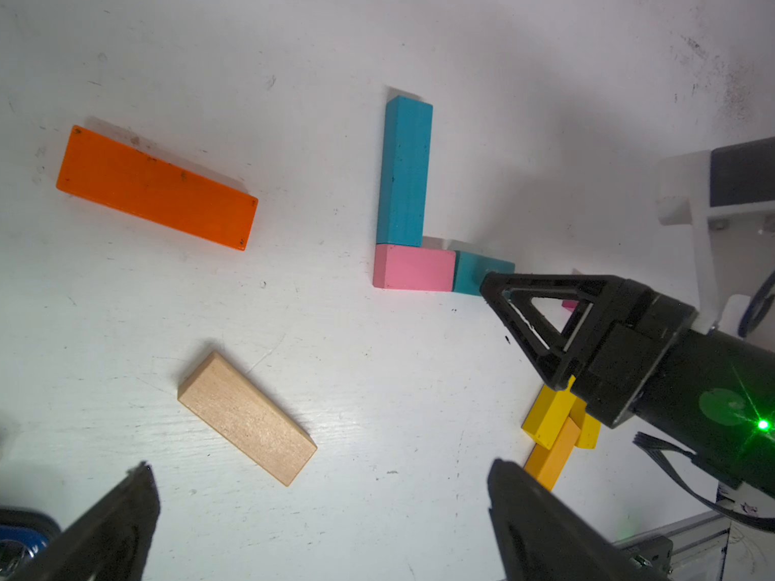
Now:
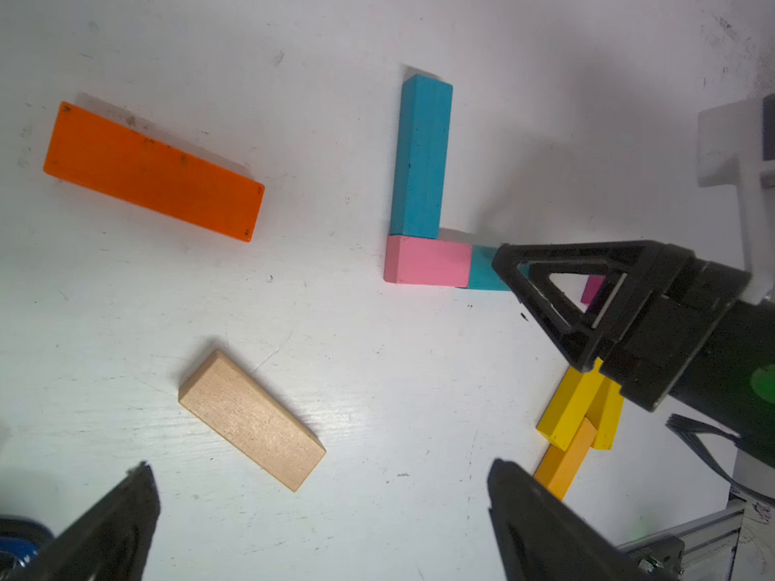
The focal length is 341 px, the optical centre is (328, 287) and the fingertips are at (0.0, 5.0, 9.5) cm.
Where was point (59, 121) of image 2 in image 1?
[70, 143]
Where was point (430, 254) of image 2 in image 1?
[415, 261]
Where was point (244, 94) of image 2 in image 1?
[239, 115]
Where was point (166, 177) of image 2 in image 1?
[167, 192]
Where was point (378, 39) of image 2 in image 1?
[363, 64]
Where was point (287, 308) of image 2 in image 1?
[279, 312]
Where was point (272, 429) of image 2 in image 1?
[266, 426]
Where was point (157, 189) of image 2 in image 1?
[159, 203]
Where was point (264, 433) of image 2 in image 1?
[258, 430]
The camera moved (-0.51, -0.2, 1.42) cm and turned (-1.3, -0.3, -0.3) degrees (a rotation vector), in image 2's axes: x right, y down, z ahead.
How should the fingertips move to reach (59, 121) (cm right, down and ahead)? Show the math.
Same point in image 1: (70, 143)
Lens distortion: small, but non-square pixels can throw off triangulation
Depth ≈ 14.1 cm
Right of the camera ≈ -11.2 cm
Down from the camera ≈ -6.5 cm
From the fingertips = (right, down, depth) - fingertips = (-11.2, -6.5, 14.1) - (0.0, 5.0, 9.5) = (-11.2, -11.5, 4.6) cm
Between the fingers? no
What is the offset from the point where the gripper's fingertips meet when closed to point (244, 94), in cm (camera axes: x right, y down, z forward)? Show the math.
Same point in image 1: (239, 115)
Lens distortion: small
Without the rotation = (239, 115) rotated by (1.3, 0.3, 0.3) degrees = (241, 105)
Parallax in y = 105 - 94 = 11 px
Pixels from centre = 105 - 287 = -182 px
Depth = (focal length × move down - pixels from centre × move ahead) / parallax = (341 × (-0.2) - (-182) × 1.42) / 11 = (-68.2 - (-258.44)) / 11 = 190.24 / 11 = 17.3 cm
Right of the camera ≈ -4.3 cm
Down from the camera ≈ -9.2 cm
From the fingertips = (right, down, depth) - fingertips = (-4.3, -9.2, 17.3) - (0.0, 5.0, 9.5) = (-4.3, -14.2, 7.8) cm
Between the fingers? no
